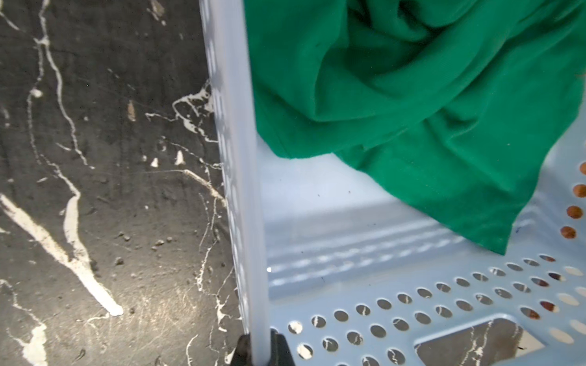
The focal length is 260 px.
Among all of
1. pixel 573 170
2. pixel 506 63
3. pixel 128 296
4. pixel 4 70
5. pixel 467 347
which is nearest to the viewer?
pixel 4 70

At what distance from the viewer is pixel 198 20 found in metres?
0.11

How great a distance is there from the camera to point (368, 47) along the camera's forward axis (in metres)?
0.13

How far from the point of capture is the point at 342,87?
12.8 cm

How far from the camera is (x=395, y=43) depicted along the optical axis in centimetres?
13.8

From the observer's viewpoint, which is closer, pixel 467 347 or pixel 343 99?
pixel 343 99

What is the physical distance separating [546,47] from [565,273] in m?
0.13

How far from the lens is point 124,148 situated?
11.0 cm

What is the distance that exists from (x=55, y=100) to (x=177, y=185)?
57mm

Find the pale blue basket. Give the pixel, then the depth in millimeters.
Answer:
(430, 304), 160 millimeters

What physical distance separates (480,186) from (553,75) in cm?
7.2

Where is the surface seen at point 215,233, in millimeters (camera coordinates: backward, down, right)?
(-135, 25, -42)

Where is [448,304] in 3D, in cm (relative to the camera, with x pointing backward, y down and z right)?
(-16.1, 6.6, 8.9)

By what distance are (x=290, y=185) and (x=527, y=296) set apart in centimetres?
15.5

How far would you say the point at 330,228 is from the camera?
0.519ft

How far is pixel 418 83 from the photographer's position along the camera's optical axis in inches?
5.43

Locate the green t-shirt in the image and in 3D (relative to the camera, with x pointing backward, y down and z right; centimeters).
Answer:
[408,80], at (-13.6, -4.5, 5.4)

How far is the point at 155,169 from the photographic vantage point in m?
0.12
